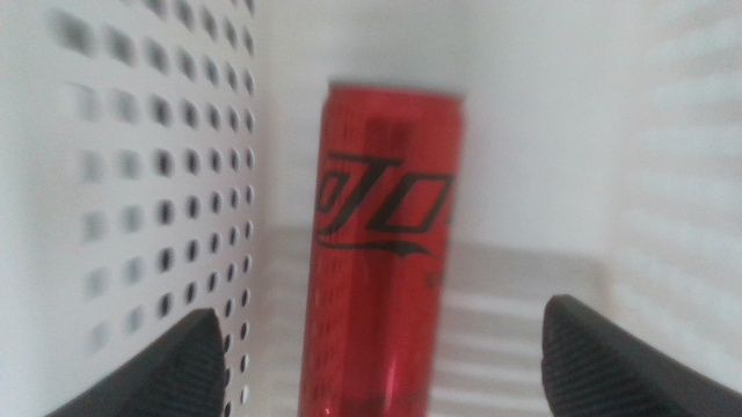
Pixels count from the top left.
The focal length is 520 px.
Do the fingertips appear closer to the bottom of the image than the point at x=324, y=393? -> No.
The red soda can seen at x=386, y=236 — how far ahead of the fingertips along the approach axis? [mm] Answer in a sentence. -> The approach depth from the fingertips to the red soda can seen at x=386, y=236 is about 70 millimeters.
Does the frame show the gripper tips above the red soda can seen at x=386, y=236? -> No.
